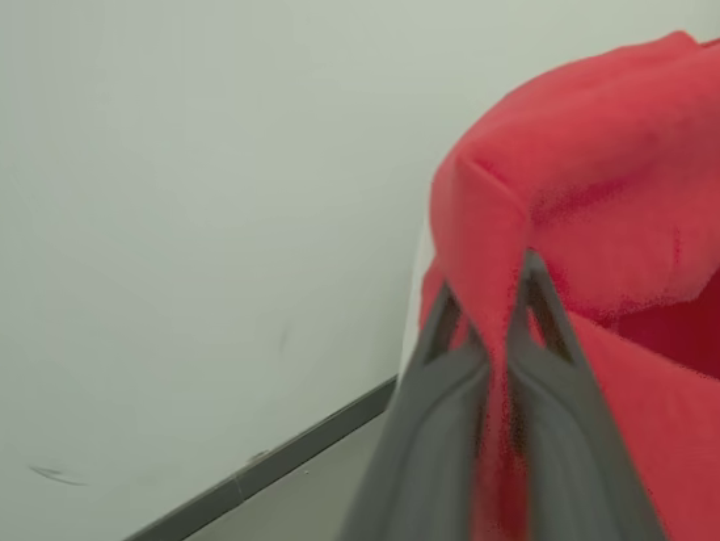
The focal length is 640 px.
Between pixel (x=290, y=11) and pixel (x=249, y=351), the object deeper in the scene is pixel (x=249, y=351).
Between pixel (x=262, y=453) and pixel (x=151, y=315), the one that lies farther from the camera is pixel (x=262, y=453).
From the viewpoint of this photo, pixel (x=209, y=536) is 86.8 centimetres away.
